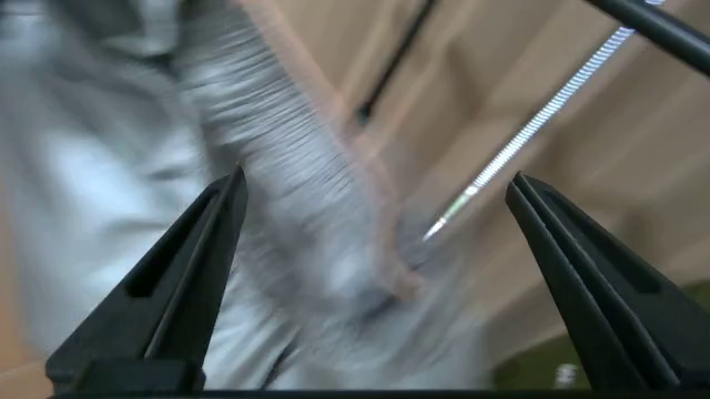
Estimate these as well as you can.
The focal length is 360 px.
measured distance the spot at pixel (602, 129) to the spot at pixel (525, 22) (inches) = 8
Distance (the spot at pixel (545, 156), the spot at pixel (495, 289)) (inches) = 12
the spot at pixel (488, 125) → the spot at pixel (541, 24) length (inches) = 7
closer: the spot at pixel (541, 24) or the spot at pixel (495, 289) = spot at pixel (541, 24)
